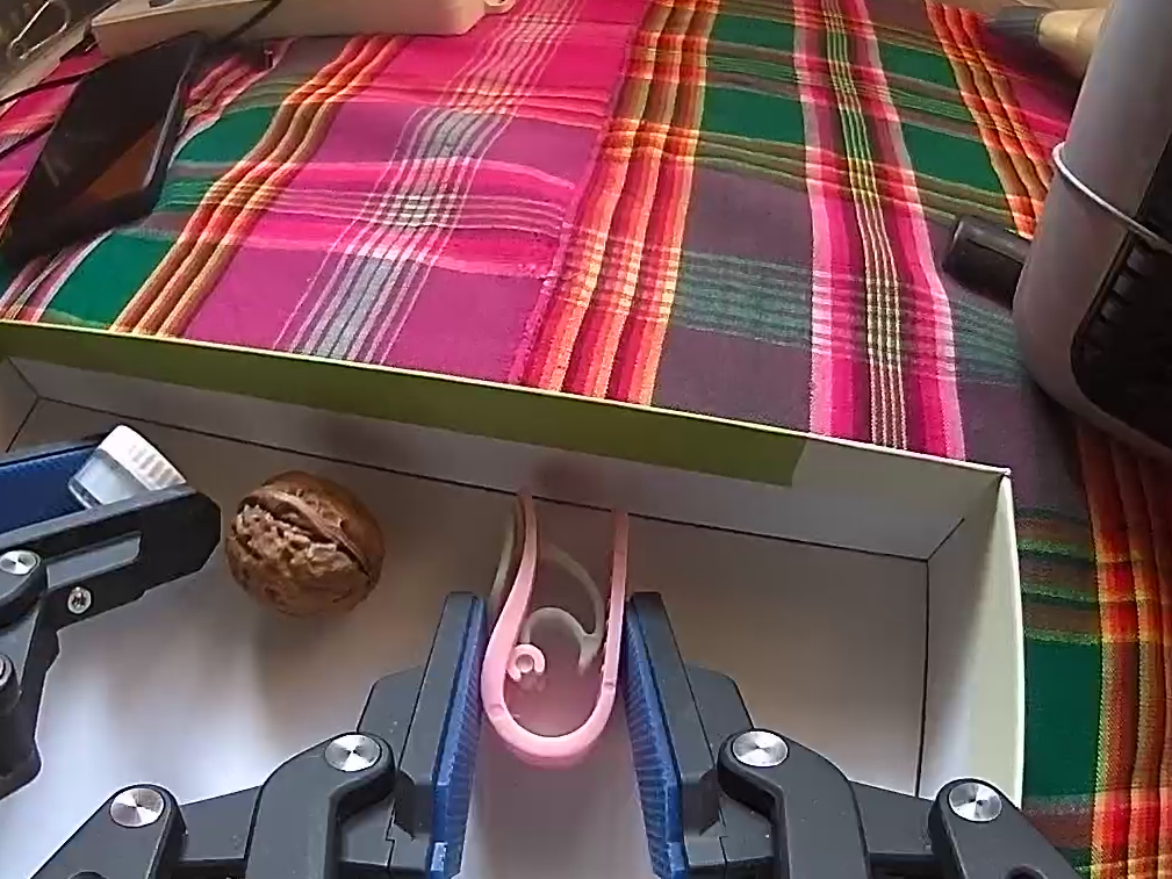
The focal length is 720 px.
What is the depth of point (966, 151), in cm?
21.6
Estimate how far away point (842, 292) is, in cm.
17.6
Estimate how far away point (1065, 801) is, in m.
0.100
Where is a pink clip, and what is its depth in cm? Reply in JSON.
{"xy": [515, 660], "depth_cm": 10.9}
